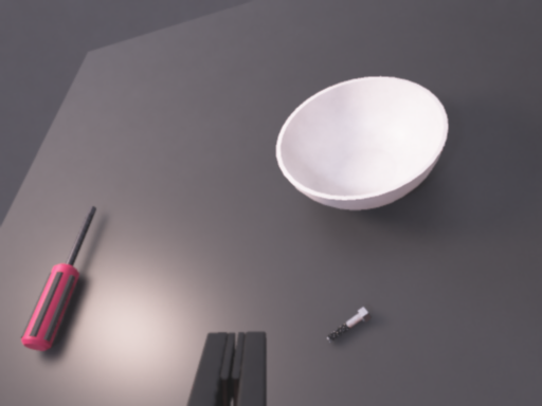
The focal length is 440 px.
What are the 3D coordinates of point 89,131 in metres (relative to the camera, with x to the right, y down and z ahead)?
(-0.242, -0.095, 0.588)

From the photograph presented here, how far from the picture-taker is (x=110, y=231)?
0.457 m

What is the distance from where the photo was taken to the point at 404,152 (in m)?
0.388

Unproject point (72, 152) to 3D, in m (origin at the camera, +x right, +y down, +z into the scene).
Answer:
(-0.256, -0.065, 0.570)

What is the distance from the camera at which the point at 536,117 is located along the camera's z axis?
1.225 feet

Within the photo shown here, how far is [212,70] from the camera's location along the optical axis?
22.97 inches

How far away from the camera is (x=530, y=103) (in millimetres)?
385

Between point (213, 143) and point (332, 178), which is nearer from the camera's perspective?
point (332, 178)

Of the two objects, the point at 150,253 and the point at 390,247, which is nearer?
the point at 390,247

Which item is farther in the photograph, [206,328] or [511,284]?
[206,328]

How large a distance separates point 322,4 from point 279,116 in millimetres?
216

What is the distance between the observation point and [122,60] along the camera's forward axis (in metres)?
0.683

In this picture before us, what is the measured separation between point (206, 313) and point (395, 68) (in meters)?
0.317

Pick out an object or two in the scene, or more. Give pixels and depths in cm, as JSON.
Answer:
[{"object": "bowl", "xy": [363, 142], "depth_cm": 41.2}, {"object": "bolt", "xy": [350, 324], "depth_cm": 30.9}, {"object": "screwdriver", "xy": [55, 297], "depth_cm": 39.5}]

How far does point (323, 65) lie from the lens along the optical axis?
0.513 m

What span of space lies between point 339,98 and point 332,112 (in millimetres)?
14

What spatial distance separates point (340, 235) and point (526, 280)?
0.445ft

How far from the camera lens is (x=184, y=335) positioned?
0.354 m
